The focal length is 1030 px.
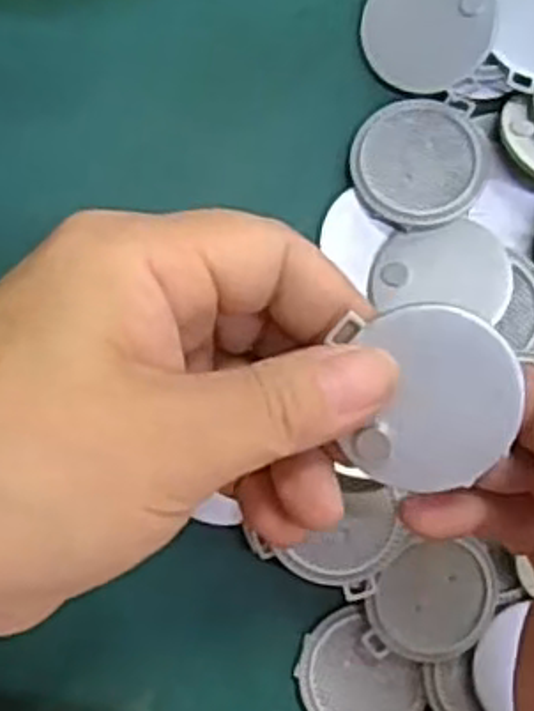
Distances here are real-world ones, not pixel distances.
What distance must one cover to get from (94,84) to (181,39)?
2.9 centimetres

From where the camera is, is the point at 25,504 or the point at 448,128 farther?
the point at 448,128

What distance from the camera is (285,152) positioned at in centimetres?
31.6

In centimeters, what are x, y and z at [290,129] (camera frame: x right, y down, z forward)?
(0.7, -6.9, 31.7)

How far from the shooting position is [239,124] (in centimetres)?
31.5

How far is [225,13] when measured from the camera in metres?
0.316

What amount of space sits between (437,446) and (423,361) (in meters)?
0.019

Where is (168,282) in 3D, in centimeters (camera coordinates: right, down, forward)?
(-1.9, -1.4, 20.2)

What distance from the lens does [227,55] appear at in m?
0.315

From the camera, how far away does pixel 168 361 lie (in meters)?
0.205

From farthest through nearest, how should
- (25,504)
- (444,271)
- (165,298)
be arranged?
(444,271), (165,298), (25,504)

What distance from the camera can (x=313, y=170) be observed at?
12.47 inches

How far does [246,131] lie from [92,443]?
0.160m

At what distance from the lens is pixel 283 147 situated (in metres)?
0.316

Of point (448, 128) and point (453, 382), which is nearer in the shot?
point (453, 382)

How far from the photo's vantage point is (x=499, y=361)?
0.219 meters

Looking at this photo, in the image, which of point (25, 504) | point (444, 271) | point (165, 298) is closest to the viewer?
point (25, 504)

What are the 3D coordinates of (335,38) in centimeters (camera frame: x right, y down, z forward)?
(2.1, -9.8, 31.9)

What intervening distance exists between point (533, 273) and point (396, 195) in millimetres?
47

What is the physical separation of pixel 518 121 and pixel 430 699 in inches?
6.95

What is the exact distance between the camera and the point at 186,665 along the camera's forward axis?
30.8cm
